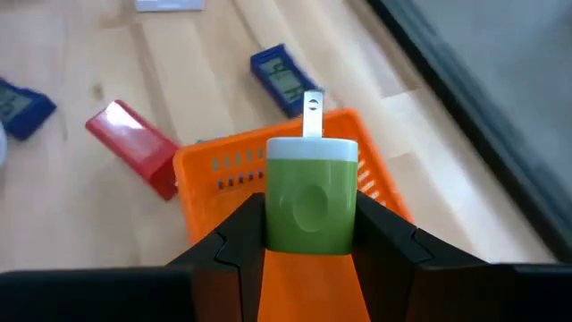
Query: Is it the case that the orange basket seen at column 295, row 260 is closer to the camera than the green charger seen at column 311, row 193?
Result: no
Query: Where along the depth axis is the surface at column 49, row 90, counting from the camera? No need to be exact. Don't use digits.
Result: twenty-three centimetres
Query: For this image, determine the depth of the surface at column 132, row 21. No need to be exact. Don't use digits.
Result: twenty-seven centimetres
Query: Report the depth difference of the surface at column 237, row 222 with respect to the surface at column 214, row 283. No need to be exact. Don't use digits.
Result: three centimetres
